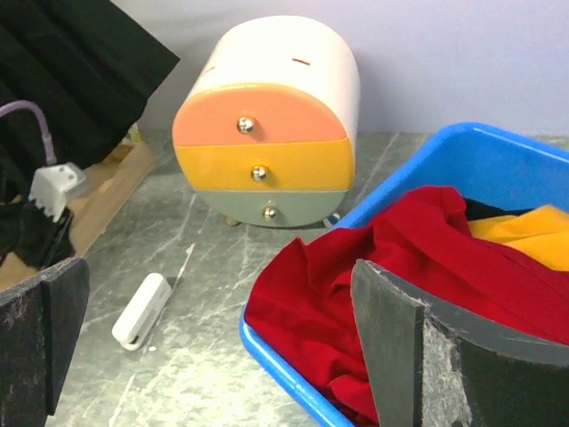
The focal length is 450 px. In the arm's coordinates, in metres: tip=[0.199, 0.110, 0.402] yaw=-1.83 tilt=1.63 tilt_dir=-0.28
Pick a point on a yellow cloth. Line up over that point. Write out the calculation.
Yellow cloth: at (557, 238)
Where the gripper would land: below the image
Error right in the image: about 0.260 m
Error up in the image: about 0.196 m
Image right, in the arm's axes = (cos(yaw), sin(yaw)) = (cos(-1.83), sin(-1.83)) = (-0.256, -0.967)
Image up, in the arm's axes = (-sin(yaw), cos(yaw)) = (0.967, -0.256)
Move = error right * image right + error up * image up = 0.260 * (-0.256, -0.967) + 0.196 * (0.967, -0.256) = (0.123, -0.302) m
New position = tip + move = (0.199, 0.110) + (0.123, -0.302) = (0.322, -0.192) m
Distance to move = sqrt(0.123^2 + (-0.302)^2) = 0.326 m
Lined up before the move (within 0.02 m)? 0.326 >= 0.02, so no
